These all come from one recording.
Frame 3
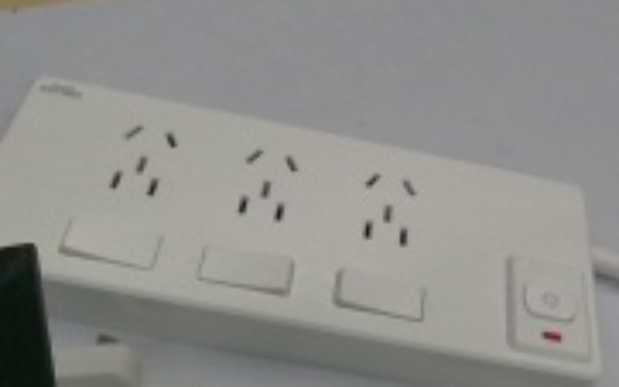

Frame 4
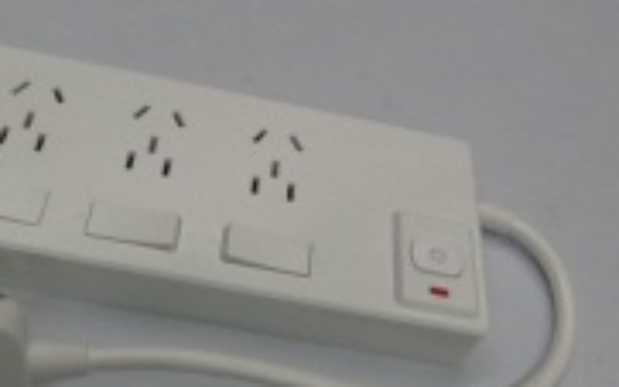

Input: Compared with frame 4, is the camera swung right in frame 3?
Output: no
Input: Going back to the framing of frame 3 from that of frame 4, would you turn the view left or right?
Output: left
